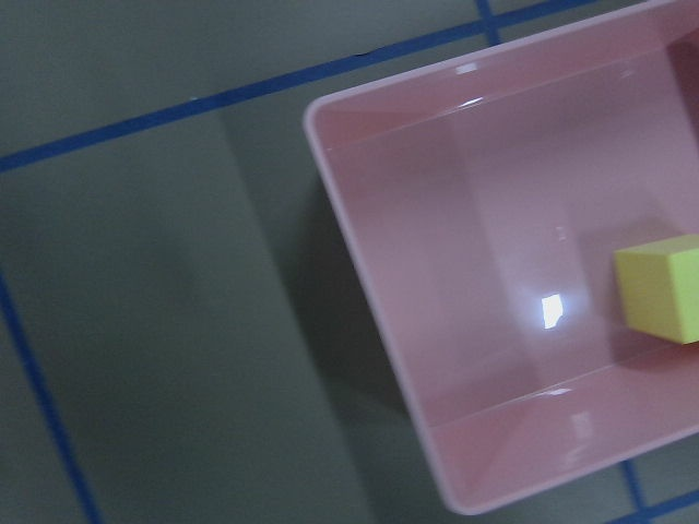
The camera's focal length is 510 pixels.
From where this photo was taken, how far away is point column 531, row 292?

I'd say 39 cm.

How far back from the lens is point column 683, row 202?

The depth is 39 cm.

Has point column 559, row 145 got more than 80 cm of space between it and the camera?

nope

Which of point column 615, row 19 and point column 197, row 263 is at the front, depth-wise?

Point column 615, row 19 is nearer the lens.

the camera and point column 631, row 469 less than 30 cm apart?

nope

Tell me the distance from the viewpoint to point column 639, row 182.

It's 39 cm away.

Tell me how far it is between point column 683, row 202 and point column 197, row 263.

Around 37 cm, point to point.

